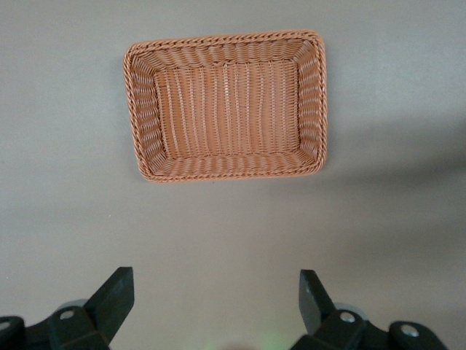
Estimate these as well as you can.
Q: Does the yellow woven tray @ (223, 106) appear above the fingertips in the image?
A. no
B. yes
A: B.
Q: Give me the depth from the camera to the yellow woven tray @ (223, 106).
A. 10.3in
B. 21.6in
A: B.
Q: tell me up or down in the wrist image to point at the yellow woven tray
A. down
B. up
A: B.
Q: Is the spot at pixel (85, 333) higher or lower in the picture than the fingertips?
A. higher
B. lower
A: B.
